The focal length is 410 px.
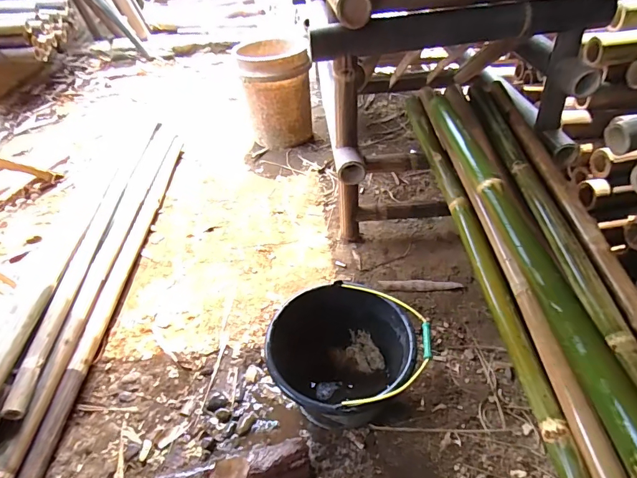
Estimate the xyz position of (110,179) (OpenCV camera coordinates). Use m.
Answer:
(-0.709, -0.203, 1.398)

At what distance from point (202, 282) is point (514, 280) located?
31.65 inches

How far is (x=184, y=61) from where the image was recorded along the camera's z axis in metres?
2.604

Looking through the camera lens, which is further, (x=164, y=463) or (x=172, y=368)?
(x=172, y=368)

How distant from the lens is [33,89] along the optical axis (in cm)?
224.6

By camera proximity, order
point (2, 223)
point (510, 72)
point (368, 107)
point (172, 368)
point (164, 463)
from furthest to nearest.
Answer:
point (368, 107), point (510, 72), point (2, 223), point (172, 368), point (164, 463)

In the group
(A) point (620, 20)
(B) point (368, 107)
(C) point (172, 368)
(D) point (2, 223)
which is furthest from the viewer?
(B) point (368, 107)

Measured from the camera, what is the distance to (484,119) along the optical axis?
1.030m

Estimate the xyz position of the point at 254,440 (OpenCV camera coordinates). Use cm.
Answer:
(-13.1, 41.0, 82.5)

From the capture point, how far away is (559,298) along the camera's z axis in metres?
0.497

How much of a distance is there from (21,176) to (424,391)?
1948 millimetres

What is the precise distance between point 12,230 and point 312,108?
1.221 metres

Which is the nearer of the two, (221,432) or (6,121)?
(221,432)

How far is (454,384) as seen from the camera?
89.8 centimetres

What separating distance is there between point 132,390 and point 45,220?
826 millimetres

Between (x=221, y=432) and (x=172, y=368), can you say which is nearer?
(x=221, y=432)

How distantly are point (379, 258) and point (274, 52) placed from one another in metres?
1.038

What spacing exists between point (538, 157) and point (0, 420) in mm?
1215

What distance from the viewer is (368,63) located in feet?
3.466

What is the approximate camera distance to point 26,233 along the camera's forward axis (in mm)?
1371

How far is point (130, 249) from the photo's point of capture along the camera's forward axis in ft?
3.992

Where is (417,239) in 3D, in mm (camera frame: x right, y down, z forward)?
(299, 2, 1238)

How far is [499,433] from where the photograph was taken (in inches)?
32.34
